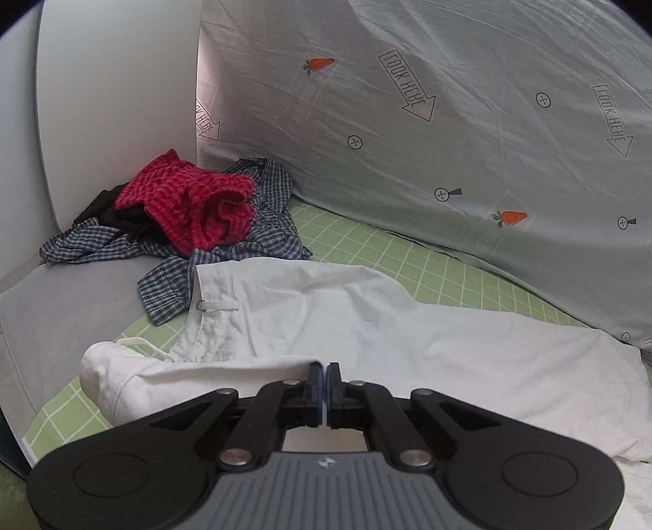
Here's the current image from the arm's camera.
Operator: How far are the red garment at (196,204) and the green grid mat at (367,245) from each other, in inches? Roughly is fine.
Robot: 12 in
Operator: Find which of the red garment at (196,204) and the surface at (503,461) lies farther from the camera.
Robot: the red garment at (196,204)
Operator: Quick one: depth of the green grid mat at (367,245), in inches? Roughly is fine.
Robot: 21 in
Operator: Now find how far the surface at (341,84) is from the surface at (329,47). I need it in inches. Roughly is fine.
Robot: 3 in
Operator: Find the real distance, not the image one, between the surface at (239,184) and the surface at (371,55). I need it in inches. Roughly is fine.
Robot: 13 in
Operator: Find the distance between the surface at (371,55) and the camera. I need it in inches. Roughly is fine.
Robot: 16 in
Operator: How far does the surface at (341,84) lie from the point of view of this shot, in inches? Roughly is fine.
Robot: 18 in
